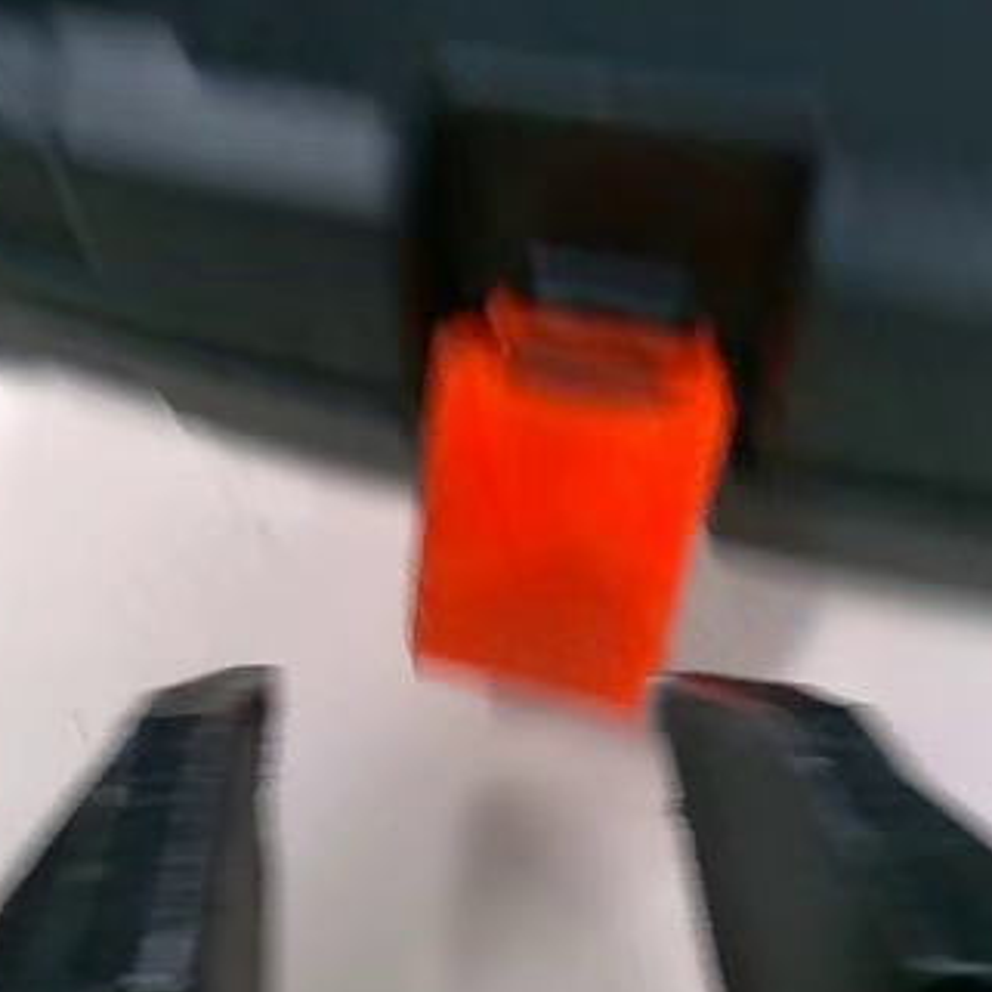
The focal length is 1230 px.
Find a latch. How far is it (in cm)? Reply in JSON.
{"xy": [570, 514], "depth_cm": 11.3}
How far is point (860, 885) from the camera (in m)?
0.072
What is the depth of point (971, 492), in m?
0.117
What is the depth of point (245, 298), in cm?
12.9
